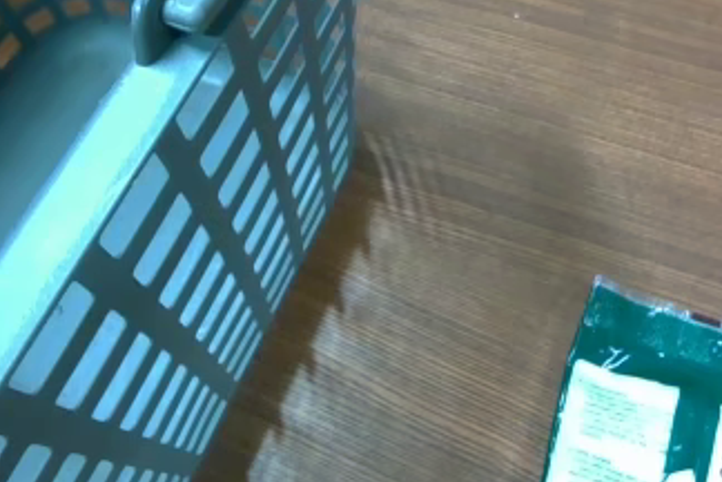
lateral move to align with the basket near (5,1): 9 inches left
side shift to align with the green packet near (669,376): 6 inches right
